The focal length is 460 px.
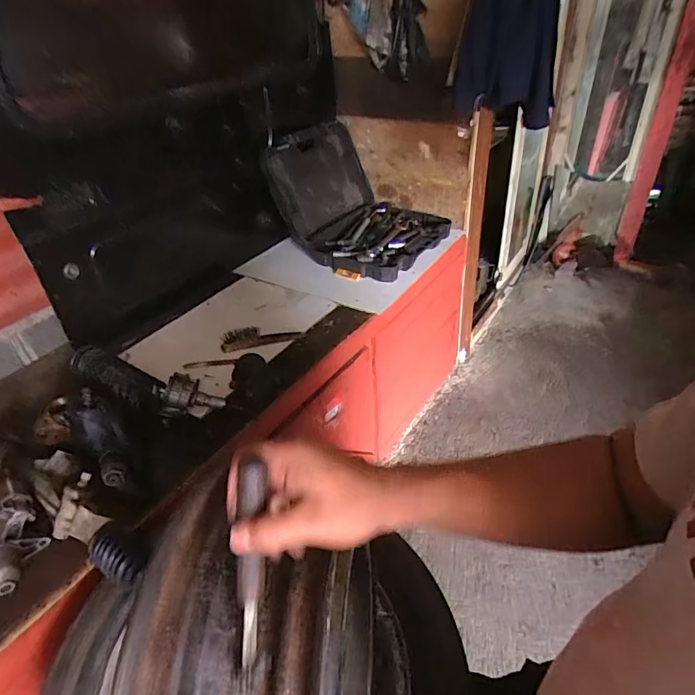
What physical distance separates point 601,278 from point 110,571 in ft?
8.075

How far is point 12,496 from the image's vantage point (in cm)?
73.0

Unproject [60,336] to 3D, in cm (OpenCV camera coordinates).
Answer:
(-72.1, -2.7, 114.3)

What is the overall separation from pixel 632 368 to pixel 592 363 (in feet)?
0.510

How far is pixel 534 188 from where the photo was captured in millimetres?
2451

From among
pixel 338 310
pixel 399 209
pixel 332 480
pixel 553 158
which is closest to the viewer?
pixel 332 480

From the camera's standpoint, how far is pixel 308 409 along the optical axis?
1147mm

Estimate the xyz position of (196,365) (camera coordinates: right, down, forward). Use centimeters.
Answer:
(-37.0, 4.5, 111.7)

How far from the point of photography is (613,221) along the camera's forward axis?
236.0 centimetres

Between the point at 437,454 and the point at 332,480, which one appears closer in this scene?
the point at 332,480

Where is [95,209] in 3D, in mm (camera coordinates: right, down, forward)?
(-587, -321, 1060)

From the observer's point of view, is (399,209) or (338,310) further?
(399,209)

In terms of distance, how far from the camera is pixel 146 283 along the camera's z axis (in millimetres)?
1259

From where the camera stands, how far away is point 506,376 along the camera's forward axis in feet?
6.449

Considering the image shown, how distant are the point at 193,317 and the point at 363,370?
0.494 m

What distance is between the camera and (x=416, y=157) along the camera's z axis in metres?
1.574

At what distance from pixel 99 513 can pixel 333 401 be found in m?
0.621

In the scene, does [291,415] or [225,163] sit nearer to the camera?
[291,415]

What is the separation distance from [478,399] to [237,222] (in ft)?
3.816

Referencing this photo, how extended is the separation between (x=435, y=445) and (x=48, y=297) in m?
1.313

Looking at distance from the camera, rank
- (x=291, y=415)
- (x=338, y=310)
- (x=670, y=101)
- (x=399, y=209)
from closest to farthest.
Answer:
(x=291, y=415) < (x=338, y=310) < (x=399, y=209) < (x=670, y=101)

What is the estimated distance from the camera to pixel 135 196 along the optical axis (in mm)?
1213

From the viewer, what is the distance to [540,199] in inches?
99.04
